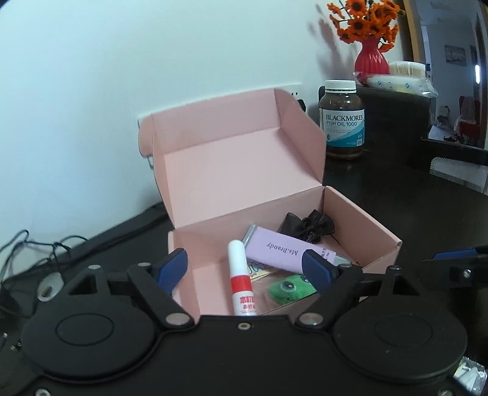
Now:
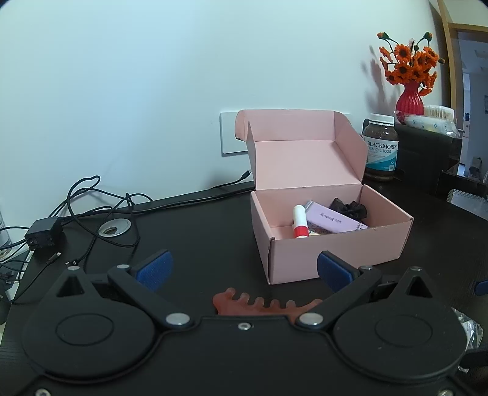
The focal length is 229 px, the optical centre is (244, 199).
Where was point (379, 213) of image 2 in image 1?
[351, 225]
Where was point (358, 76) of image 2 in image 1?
[306, 39]
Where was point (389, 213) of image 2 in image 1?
[365, 230]
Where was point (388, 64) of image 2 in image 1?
[340, 21]
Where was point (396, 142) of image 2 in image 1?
[361, 111]
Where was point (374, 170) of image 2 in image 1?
[339, 148]
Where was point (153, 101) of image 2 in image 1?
[59, 127]
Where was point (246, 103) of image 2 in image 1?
[168, 98]
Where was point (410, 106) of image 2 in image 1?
[371, 65]
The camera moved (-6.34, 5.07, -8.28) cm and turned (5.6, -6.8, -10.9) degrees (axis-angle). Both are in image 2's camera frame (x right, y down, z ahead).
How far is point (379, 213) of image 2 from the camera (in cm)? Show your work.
Same point in image 1: (351, 225)
Lens distortion: too large to triangulate
Depth by eye ≈ 27.6 cm
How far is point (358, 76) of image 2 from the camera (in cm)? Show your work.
Same point in image 1: (306, 39)
Lens distortion: too large to triangulate
Depth by eye ≈ 60.0 cm
